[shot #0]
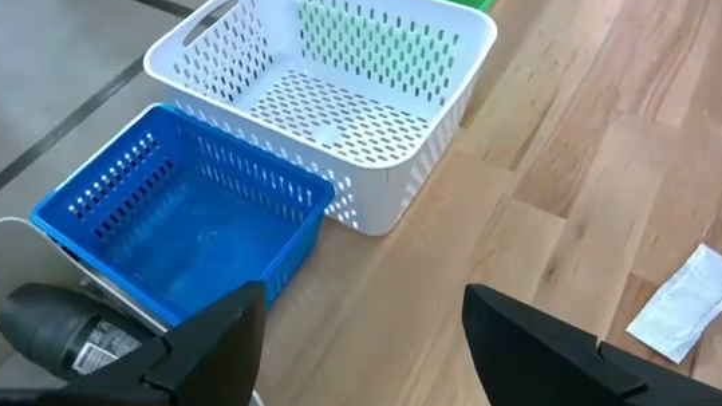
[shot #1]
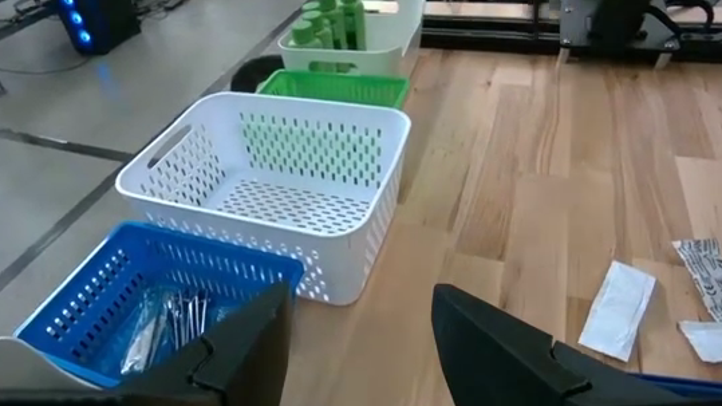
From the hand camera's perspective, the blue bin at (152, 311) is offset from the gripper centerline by 112 millimeters down.
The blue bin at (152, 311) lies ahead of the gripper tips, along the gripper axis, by 192 millimeters.
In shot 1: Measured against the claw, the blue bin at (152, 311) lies left.
